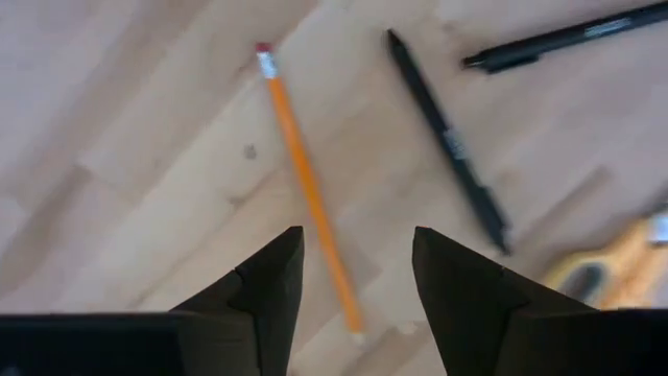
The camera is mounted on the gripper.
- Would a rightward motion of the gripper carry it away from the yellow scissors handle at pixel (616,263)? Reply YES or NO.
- NO.
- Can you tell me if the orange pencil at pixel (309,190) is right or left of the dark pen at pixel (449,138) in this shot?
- Left.
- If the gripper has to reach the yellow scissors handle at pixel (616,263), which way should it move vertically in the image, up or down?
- Down.
